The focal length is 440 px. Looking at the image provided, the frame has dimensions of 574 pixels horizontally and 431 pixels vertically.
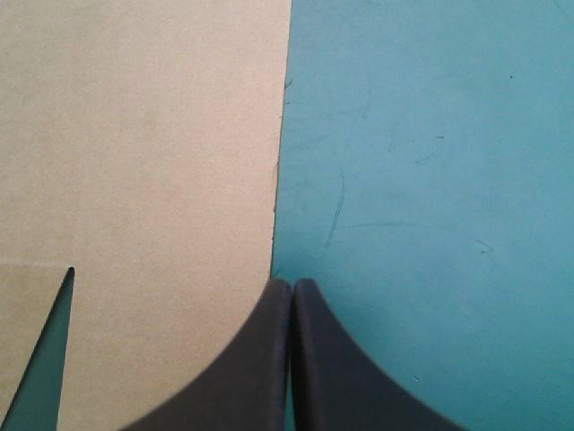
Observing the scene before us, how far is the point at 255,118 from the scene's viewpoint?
0.242 metres

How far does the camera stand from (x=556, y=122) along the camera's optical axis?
0.796ft

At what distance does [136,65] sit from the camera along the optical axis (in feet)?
0.807

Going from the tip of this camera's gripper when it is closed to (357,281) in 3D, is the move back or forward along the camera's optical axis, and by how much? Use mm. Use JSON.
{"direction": "forward", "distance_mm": 108}

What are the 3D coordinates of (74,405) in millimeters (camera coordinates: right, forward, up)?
(-103, 219, -103)

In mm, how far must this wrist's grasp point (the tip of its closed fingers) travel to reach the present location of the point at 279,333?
33

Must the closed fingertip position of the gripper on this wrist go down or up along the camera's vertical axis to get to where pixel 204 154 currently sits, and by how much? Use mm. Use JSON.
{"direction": "up", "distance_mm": 54}

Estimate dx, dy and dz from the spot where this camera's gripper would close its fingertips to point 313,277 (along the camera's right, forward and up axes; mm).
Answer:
(13, 108, -11)

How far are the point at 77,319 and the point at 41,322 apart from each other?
1.8 centimetres

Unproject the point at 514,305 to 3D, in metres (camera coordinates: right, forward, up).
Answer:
(0.117, 0.228, -0.057)

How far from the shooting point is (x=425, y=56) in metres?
0.248

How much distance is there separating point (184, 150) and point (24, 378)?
138mm

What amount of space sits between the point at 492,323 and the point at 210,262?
147mm

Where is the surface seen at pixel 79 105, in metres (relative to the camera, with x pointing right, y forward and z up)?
(-0.112, 0.242, 0.048)

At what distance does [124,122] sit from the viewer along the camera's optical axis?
9.49 inches

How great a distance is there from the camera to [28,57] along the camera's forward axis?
0.809 ft

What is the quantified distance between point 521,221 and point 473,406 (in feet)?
0.317

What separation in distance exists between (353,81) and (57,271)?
0.186 meters

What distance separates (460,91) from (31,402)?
10.78 inches

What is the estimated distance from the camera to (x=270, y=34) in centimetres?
24.9

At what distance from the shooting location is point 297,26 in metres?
0.250

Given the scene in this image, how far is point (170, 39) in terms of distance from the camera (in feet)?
0.815
